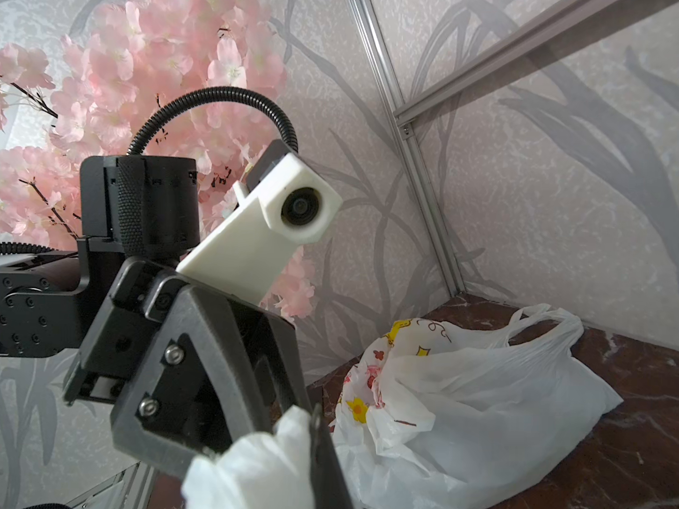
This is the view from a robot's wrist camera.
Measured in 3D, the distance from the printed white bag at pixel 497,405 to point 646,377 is 16.5 centimeters.
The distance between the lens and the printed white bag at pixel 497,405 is 39.5 centimeters.
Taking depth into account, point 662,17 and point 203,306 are 48.2 centimeters apart.
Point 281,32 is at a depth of 62.8 centimeters.
